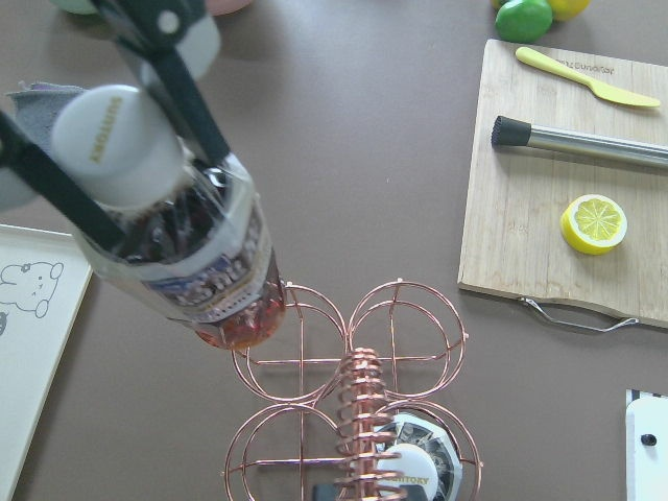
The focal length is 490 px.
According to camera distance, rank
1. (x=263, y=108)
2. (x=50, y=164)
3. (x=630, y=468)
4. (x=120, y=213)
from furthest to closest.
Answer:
(x=263, y=108) → (x=630, y=468) → (x=120, y=213) → (x=50, y=164)

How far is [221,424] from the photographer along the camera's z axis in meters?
0.448

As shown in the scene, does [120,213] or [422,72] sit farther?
[422,72]

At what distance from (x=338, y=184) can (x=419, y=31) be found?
9.83 inches

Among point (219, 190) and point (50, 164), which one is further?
point (219, 190)

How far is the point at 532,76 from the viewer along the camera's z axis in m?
0.584

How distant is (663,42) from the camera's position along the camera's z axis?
619mm

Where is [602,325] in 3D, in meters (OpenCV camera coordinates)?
(0.265, 0.071, 0.480)

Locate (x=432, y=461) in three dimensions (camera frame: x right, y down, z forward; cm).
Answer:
(6.9, 14.7, 34.2)

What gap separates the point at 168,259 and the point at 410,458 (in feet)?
0.765

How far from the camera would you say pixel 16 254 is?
0.512m

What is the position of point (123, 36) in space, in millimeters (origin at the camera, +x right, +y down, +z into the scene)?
(-60, -61, 137)

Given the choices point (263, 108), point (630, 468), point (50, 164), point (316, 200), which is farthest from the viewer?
point (263, 108)

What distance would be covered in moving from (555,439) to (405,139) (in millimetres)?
348

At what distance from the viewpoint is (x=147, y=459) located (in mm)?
437

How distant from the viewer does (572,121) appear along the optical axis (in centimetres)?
56.1

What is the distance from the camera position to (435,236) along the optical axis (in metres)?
0.518

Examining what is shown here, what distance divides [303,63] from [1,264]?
16.21 inches

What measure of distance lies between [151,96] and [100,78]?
528 millimetres

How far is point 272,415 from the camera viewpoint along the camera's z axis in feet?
1.476

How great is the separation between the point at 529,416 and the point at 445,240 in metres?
0.189

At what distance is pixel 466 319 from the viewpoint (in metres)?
0.484
